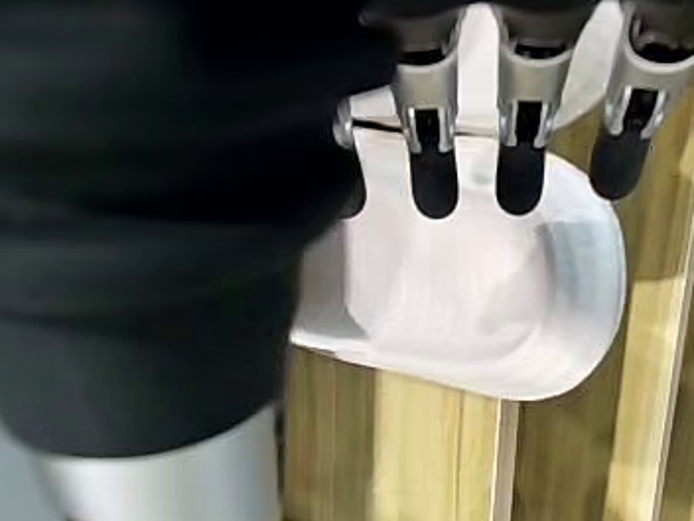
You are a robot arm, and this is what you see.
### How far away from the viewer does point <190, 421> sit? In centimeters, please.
6.2 centimetres.

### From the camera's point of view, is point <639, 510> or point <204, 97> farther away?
Point <639, 510>.

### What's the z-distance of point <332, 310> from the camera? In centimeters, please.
26.4 centimetres.

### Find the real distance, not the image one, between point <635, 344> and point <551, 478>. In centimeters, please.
11.2 centimetres.

